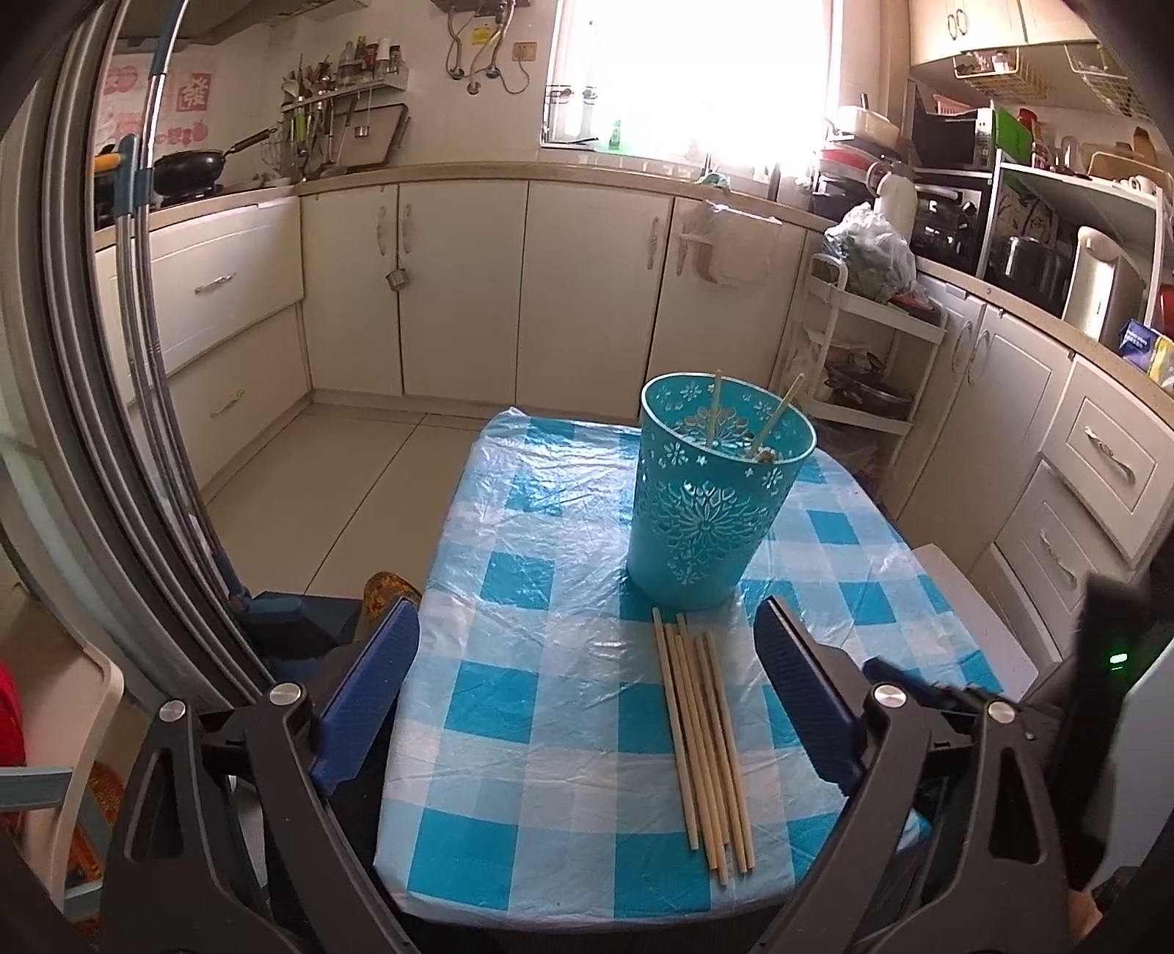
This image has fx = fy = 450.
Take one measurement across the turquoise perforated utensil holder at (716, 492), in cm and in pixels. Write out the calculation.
Real size ≈ 19.0 cm
Edge pixels: (711, 607), (733, 378)
Size in pixels = sqrt((733 - 711)^2 + (607 - 378)^2) = 230 px
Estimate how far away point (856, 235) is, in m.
0.789
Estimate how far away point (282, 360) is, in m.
1.146
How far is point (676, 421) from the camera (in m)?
0.366
